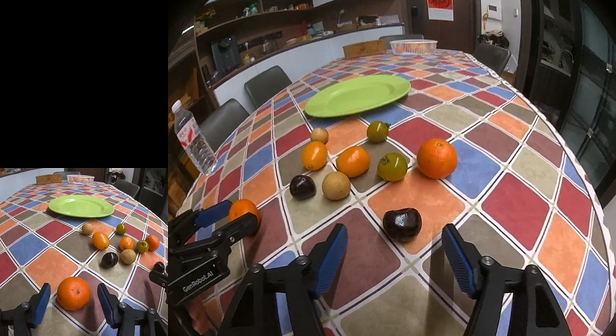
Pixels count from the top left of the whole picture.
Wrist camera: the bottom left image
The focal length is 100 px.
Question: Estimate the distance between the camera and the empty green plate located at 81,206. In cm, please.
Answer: 33.0

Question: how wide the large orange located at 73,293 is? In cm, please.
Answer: 3.9

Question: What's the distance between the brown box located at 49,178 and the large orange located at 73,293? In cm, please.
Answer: 105.1

